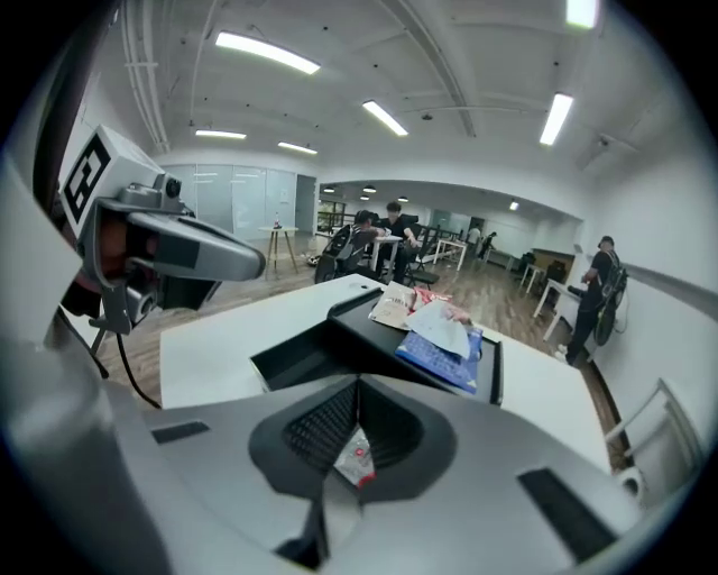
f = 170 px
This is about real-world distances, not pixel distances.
point-to-point distance the spot at pixel x=279, y=381–the spot at pixel x=402, y=268 = 2291 mm
depth at the spot at pixel x=482, y=170 = 2701 mm
depth to the spot at pixel x=506, y=371 = 261 mm
the spot at pixel x=230, y=377 depth estimate = 202 mm
